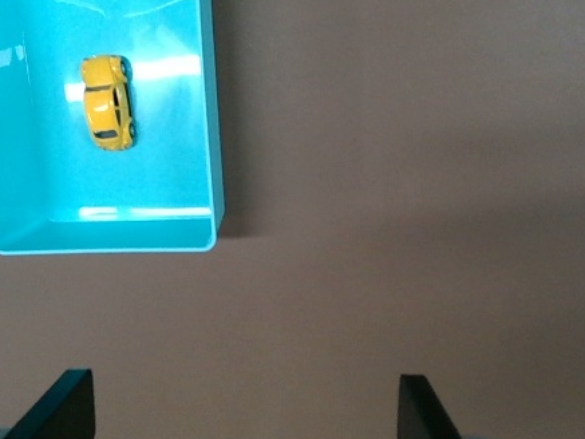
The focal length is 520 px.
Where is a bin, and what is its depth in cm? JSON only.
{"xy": [209, 82], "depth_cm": 52.6}
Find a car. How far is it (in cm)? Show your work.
Position in the image: (107, 102)
Endpoints: (100, 57), (113, 149)
Span in pixels = √((113 − 100)² + (149 − 57)²) = 93 px
Real span ≈ 10.1 cm
Distance from the camera = focal length × real span / span in pixels = 520 × 10.1 / 93 = 56.5 cm
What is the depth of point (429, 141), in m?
0.576
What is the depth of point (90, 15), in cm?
57.8
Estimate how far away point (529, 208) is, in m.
0.582
